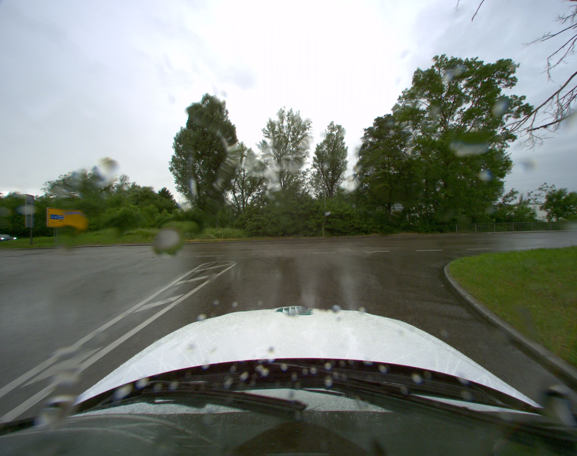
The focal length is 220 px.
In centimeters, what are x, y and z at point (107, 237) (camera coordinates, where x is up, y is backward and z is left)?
(-118, -2470, 2120)

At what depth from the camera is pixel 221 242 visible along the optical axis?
71.3ft

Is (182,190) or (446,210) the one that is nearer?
(446,210)

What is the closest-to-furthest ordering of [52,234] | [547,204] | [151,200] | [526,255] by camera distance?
[526,255]
[52,234]
[547,204]
[151,200]

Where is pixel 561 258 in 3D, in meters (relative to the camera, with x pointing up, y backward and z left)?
(-1.13, -7.71, -9.59)

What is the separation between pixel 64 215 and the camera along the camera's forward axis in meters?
24.1

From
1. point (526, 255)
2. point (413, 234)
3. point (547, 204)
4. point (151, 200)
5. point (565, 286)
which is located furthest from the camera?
point (151, 200)

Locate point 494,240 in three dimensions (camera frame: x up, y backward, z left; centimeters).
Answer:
(-101, -1555, -1458)

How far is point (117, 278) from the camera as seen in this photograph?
6.77m

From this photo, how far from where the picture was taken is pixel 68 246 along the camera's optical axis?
22.1m

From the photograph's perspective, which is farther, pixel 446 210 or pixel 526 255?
pixel 446 210

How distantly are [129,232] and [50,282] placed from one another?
22.2 metres

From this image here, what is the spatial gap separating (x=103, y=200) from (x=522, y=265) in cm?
5464

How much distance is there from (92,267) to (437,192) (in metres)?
29.4

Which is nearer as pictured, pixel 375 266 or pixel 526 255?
pixel 375 266

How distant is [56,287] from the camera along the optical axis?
5806mm

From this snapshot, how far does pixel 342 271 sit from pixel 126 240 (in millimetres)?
25423

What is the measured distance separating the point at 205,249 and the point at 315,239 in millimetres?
11082

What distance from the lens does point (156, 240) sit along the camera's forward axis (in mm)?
23876

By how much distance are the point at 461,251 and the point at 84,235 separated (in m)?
38.6

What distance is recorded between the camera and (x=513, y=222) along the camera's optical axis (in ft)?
102

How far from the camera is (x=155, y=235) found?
79.7 ft

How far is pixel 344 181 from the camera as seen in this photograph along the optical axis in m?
34.1
